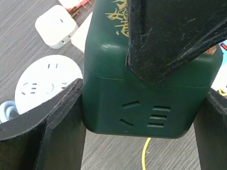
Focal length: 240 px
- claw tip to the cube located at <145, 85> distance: 2.0 inches
